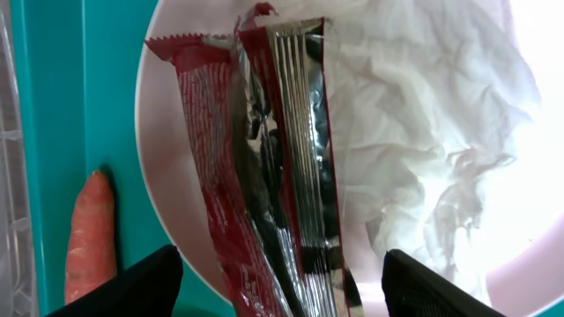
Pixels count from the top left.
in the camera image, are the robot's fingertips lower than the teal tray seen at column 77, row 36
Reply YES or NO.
YES
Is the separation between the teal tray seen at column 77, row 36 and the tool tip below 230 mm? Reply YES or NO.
YES
